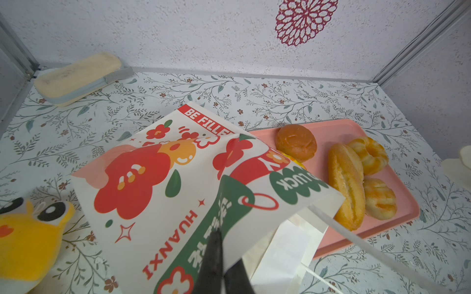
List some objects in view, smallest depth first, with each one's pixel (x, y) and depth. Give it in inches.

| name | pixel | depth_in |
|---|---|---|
| round bread bun | [380, 204] | 13.4 |
| long bread roll | [345, 171] | 13.8 |
| round bread bun | [296, 141] | 14.9 |
| round bread bun | [373, 157] | 15.5 |
| pink tray | [326, 133] | 18.5 |

